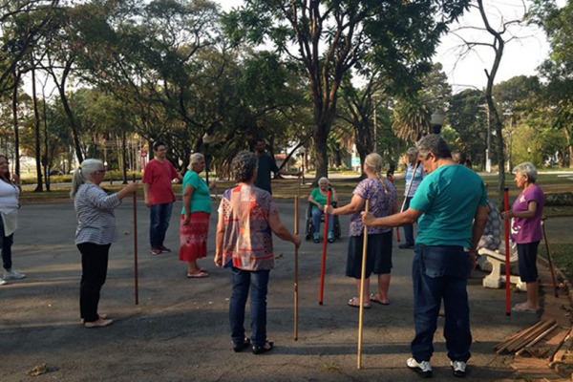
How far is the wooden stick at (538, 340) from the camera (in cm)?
476.2
